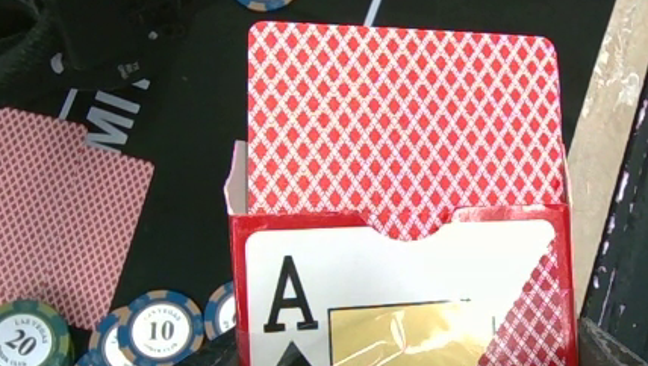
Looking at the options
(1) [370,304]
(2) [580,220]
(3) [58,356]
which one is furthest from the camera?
(2) [580,220]

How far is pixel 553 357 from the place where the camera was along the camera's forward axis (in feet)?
0.38

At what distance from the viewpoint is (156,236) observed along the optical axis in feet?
1.15

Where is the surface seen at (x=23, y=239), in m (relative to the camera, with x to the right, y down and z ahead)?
(-0.143, 0.029, 0.351)

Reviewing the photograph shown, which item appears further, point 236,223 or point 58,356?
point 58,356

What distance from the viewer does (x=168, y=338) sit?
0.34 meters

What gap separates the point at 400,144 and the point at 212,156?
23.9 cm

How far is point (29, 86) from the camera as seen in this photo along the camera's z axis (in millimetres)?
205

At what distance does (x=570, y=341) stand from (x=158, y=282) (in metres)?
0.26

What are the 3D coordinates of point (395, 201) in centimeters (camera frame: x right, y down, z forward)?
(1.4, 0.4, 12.3)

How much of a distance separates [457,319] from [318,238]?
1.17 inches

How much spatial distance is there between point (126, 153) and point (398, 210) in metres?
0.26

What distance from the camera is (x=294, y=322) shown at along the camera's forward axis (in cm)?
11.7

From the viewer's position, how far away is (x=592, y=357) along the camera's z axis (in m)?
0.11

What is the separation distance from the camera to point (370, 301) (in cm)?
11.8

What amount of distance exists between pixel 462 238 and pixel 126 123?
10.64 inches

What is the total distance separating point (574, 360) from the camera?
0.12m

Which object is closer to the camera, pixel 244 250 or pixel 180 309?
pixel 244 250

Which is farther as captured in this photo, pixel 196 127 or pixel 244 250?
pixel 196 127

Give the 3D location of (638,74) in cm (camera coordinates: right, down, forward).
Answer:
(18.4, -6.5, 36.0)

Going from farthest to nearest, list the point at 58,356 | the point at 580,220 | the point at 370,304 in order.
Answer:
1. the point at 580,220
2. the point at 58,356
3. the point at 370,304

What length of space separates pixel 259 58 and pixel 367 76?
2.0 centimetres

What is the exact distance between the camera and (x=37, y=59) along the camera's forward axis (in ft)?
0.64
